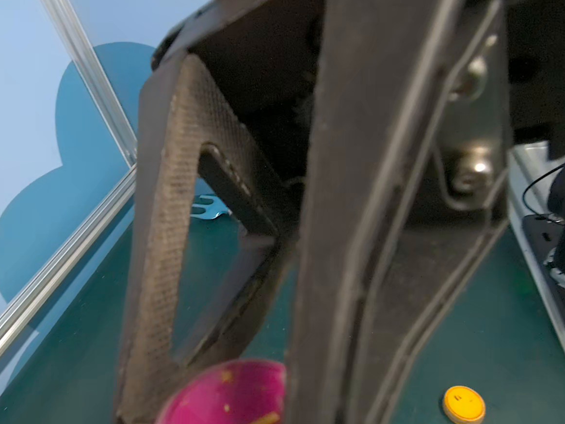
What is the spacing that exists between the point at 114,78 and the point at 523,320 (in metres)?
0.76

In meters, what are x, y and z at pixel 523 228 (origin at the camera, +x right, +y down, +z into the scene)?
(0.321, 0.024, 0.482)

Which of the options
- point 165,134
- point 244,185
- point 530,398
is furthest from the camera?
point 530,398

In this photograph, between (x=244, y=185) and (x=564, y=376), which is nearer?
(x=244, y=185)

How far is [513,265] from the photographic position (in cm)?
44.3

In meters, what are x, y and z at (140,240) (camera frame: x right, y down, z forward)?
(-0.032, 0.006, 0.069)

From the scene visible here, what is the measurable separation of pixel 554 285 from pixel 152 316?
1.559ft

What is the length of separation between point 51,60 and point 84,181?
7.96 inches

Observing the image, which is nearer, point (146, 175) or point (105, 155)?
point (146, 175)

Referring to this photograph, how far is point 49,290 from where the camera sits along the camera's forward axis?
1.567 feet

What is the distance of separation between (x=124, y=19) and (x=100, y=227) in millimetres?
353

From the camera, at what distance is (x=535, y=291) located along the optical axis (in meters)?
0.41

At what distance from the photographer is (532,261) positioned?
442 mm

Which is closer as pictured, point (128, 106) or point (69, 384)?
point (69, 384)

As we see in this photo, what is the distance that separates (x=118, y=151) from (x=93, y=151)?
6.6cm

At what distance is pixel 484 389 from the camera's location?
1.092ft

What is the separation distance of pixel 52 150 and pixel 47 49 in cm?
16.3

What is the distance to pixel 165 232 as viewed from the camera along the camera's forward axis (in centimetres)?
6.9

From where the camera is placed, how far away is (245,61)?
7.7cm

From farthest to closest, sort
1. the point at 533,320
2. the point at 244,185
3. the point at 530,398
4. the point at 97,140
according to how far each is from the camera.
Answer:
the point at 97,140 → the point at 533,320 → the point at 530,398 → the point at 244,185

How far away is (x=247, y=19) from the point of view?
0.07 metres

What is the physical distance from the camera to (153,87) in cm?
7.7

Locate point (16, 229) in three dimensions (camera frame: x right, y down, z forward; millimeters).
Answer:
(-431, 26, 482)
